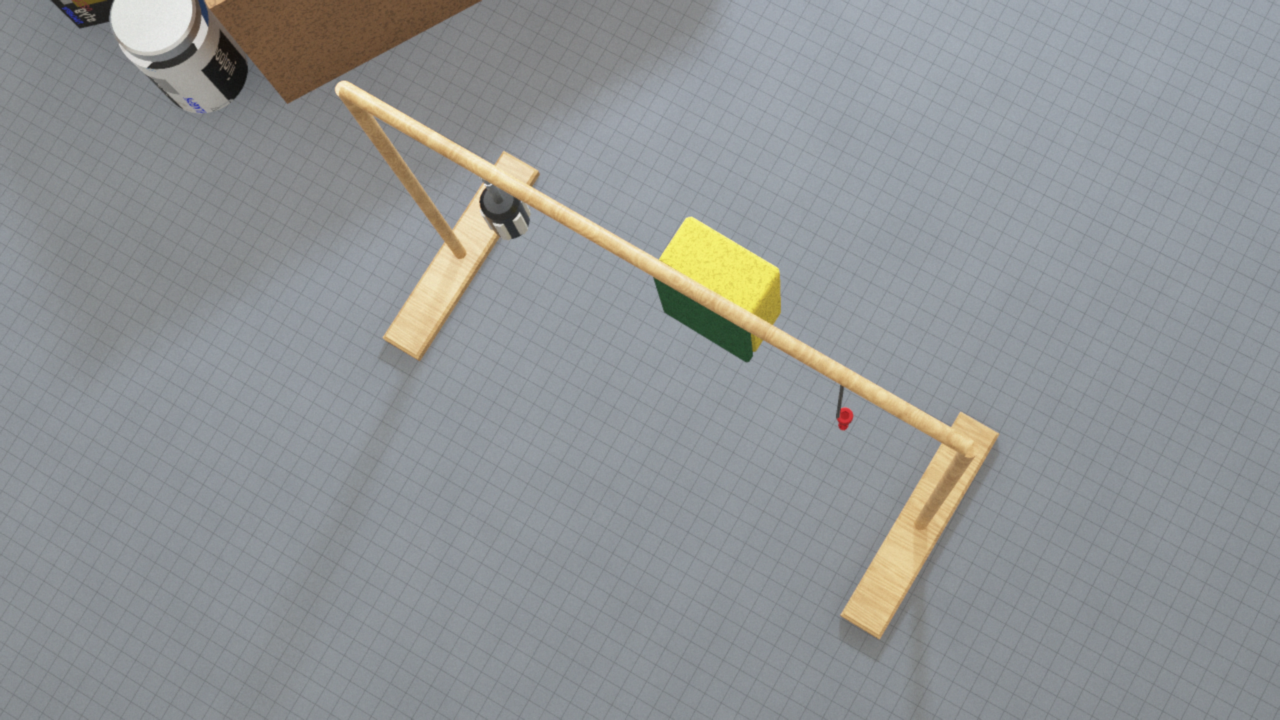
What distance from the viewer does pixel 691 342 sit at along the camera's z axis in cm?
117.3

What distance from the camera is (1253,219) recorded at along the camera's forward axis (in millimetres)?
1156

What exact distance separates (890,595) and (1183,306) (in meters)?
0.28

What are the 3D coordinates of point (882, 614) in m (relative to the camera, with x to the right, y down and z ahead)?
(0.161, 0.168, 1.110)

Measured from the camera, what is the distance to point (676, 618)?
1.13 metres

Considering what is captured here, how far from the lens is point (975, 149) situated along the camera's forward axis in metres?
1.18

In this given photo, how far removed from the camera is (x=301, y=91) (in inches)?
48.47

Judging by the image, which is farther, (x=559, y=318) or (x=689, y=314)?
(x=559, y=318)

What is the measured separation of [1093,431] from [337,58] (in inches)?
23.41

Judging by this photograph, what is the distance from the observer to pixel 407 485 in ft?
3.84

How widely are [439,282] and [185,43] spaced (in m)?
0.24

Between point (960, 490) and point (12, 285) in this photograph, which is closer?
point (960, 490)

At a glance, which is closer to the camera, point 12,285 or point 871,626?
point 871,626

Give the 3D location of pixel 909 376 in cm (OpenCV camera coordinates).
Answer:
(18.5, 1.1, 115.4)

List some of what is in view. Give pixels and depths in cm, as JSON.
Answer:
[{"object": "sponge", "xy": [725, 280], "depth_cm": 85.1}, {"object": "screwdriver", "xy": [503, 212], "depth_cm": 92.7}]

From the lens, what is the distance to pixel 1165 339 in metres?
1.14

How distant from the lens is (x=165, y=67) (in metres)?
1.15

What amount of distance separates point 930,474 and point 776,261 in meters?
0.18
